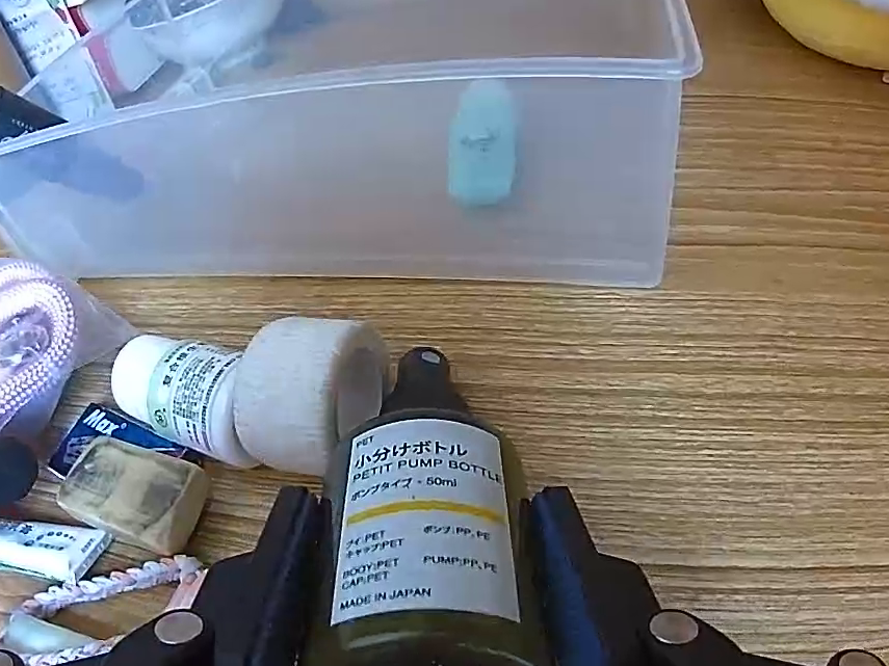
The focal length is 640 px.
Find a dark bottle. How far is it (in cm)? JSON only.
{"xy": [428, 637], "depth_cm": 8.1}
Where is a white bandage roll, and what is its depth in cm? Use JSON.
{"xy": [307, 378], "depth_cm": 13.8}
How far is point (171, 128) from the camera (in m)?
0.167
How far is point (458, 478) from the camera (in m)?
0.104
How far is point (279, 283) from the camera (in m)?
0.218
